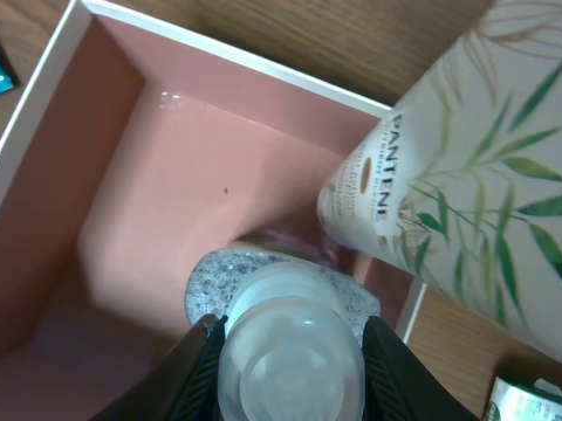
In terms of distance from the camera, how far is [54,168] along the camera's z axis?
199 mm

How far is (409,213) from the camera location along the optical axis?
9.5 centimetres

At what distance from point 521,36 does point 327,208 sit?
4.98 inches

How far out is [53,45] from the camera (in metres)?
0.168

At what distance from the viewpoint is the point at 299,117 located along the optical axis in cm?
21.6

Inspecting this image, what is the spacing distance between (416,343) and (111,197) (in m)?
0.222

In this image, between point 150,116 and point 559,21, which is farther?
point 150,116

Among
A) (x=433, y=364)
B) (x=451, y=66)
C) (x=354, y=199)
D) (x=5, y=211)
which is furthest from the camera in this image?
(x=433, y=364)

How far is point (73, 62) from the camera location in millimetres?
181

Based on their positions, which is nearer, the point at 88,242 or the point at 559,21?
the point at 559,21

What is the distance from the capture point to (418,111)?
10.2 cm

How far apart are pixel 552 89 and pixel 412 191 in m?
0.040

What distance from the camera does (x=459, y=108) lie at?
8.6 cm

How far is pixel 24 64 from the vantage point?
0.852 ft

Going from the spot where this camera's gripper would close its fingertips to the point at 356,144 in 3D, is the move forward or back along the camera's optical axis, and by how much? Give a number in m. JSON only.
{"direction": "forward", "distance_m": 0.126}

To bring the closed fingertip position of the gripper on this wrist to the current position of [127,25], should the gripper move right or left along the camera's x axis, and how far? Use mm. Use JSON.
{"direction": "left", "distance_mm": 73}

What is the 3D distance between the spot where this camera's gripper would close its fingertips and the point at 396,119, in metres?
0.072

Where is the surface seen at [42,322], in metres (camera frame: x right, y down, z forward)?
(-0.150, 0.070, 0.241)

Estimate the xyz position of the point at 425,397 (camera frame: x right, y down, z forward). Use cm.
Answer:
(2.3, 3.0, 6.0)

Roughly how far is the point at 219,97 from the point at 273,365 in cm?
19.5

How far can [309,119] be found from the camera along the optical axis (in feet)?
0.698

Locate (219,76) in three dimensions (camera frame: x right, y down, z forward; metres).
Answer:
(-0.032, -0.070, 0.199)

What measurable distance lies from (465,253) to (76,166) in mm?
212

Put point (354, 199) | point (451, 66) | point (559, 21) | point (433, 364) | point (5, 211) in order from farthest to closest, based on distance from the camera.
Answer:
point (433, 364) > point (5, 211) > point (354, 199) > point (451, 66) > point (559, 21)

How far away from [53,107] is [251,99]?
0.099 metres

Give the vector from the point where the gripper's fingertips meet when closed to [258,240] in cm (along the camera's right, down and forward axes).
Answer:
(-1.7, -1.5, 15.5)

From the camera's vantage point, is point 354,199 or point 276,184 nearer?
point 354,199
